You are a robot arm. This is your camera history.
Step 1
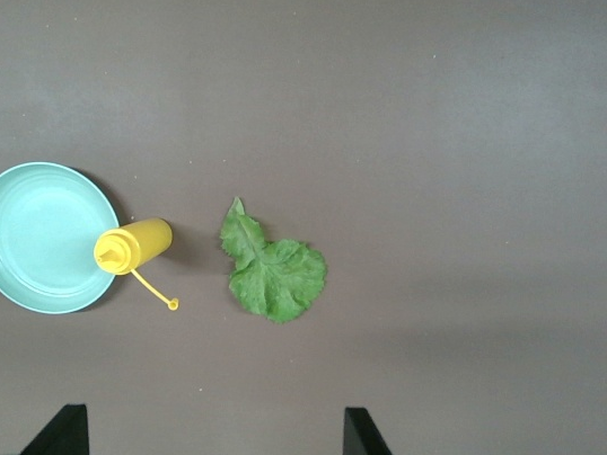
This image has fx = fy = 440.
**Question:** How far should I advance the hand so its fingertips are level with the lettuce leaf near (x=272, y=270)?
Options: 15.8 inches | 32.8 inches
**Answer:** 15.8 inches

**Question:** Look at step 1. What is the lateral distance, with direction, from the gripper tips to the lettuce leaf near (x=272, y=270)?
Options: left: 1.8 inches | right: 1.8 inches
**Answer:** right: 1.8 inches

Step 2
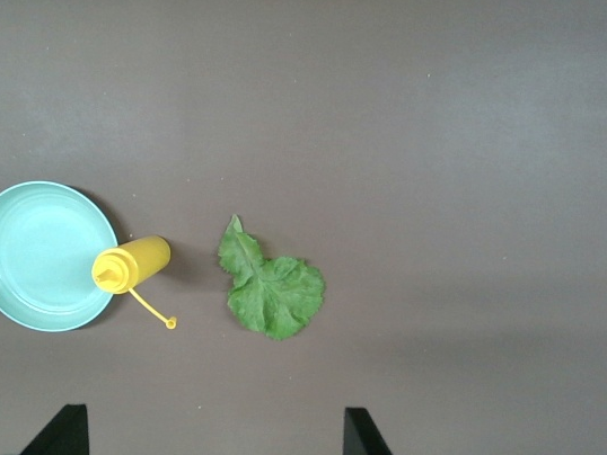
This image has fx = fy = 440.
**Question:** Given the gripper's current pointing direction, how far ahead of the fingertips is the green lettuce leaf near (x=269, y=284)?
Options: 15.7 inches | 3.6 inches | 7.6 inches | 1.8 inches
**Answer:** 15.7 inches

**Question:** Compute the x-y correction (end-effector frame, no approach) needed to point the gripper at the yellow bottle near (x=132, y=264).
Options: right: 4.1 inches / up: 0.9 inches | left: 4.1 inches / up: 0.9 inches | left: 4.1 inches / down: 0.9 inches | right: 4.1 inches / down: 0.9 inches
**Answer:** left: 4.1 inches / up: 0.9 inches

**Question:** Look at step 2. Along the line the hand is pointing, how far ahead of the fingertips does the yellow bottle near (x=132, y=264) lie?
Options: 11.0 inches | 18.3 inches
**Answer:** 11.0 inches

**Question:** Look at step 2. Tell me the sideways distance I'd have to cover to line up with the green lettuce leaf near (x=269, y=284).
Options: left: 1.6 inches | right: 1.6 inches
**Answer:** right: 1.6 inches

